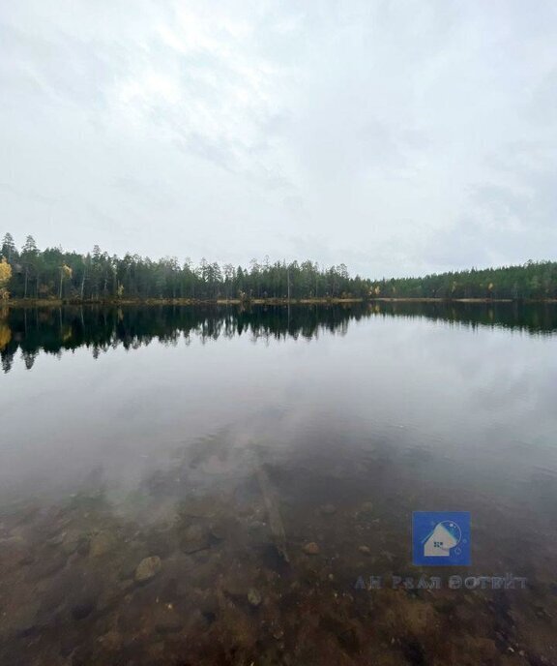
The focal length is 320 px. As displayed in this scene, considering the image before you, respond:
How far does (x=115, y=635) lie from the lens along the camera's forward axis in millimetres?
6680

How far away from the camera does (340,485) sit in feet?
40.2

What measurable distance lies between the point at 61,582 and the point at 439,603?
8.98 metres

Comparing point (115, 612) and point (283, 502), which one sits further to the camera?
point (283, 502)

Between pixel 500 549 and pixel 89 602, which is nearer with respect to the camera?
pixel 89 602

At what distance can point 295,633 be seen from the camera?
6691 mm

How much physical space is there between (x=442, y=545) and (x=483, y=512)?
2225 mm

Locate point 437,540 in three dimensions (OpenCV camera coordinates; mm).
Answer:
(4766, 6215, 9734)

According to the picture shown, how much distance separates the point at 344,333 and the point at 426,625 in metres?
52.3

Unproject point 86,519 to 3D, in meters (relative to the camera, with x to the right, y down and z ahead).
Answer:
(-6.03, 5.85, 10.21)

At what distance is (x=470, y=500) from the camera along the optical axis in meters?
11.4

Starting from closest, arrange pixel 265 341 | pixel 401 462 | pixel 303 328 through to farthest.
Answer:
pixel 401 462, pixel 265 341, pixel 303 328

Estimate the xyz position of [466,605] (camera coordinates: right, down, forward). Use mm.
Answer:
(4285, 6202, 7402)

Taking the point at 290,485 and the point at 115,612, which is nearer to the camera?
the point at 115,612

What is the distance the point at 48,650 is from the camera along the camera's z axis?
632 centimetres

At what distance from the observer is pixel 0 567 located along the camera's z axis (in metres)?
8.26

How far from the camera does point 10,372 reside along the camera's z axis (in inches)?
1146

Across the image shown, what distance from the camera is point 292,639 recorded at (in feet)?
21.6

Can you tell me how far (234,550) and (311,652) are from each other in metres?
3.22

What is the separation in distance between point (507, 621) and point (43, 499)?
1372 centimetres

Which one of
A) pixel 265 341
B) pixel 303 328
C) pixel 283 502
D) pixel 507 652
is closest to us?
pixel 507 652

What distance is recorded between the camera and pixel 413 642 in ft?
21.5

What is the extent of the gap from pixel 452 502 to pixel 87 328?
66.5m
